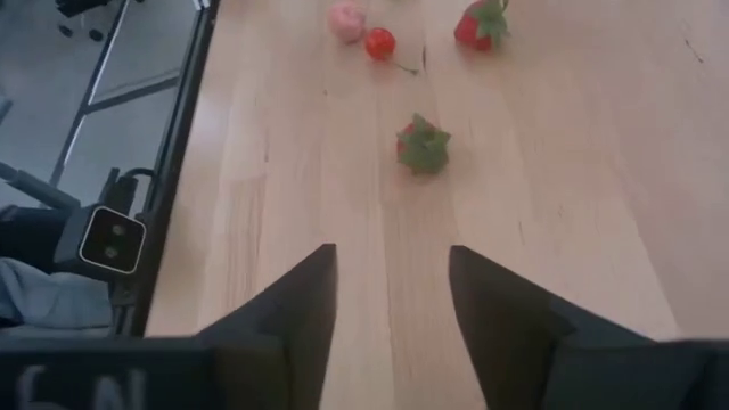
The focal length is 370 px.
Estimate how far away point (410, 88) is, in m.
0.29
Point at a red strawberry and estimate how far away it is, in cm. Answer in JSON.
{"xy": [480, 32], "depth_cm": 26.5}
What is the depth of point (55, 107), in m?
2.28
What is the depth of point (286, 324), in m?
0.06
